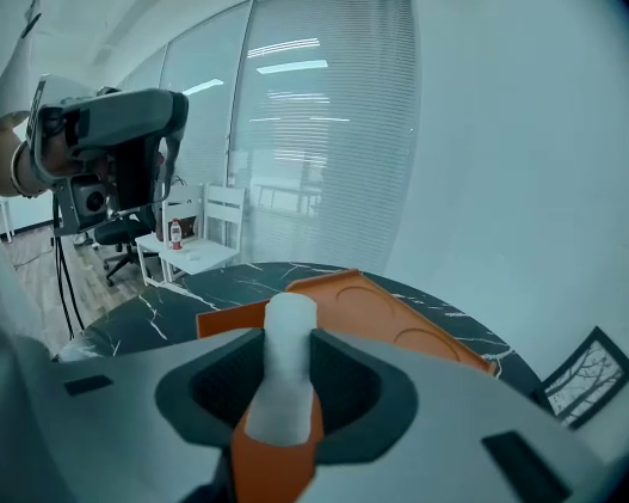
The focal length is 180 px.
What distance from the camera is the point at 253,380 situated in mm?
84

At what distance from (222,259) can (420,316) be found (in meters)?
1.082

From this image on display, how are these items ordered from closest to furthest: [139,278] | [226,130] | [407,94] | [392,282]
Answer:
[392,282]
[407,94]
[226,130]
[139,278]

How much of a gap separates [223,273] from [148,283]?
55.19 inches

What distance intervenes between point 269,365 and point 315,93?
1143 millimetres

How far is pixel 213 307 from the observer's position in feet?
0.889

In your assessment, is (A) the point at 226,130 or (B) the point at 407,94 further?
(A) the point at 226,130

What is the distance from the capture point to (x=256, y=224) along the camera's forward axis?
115.2cm

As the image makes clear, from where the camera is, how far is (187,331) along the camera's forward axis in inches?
8.33

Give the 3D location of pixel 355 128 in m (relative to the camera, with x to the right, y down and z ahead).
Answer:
(0.222, -0.618, 0.806)

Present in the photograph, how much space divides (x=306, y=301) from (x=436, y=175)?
981 millimetres

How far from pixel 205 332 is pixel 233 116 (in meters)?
1.291

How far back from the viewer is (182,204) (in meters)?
0.983

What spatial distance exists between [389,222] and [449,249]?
354 mm

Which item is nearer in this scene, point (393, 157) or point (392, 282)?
point (392, 282)

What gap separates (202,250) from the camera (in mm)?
1078

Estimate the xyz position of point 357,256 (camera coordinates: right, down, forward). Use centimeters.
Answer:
(24.7, 2.8, 103.5)

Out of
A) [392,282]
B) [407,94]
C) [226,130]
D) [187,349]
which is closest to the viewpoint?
[187,349]

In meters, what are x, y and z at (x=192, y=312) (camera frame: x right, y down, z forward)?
(-0.195, 0.103, 0.247)

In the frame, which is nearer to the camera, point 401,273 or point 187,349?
point 187,349

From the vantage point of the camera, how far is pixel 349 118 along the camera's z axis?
2.606ft

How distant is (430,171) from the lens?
77.9 cm

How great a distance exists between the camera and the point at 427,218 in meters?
0.858
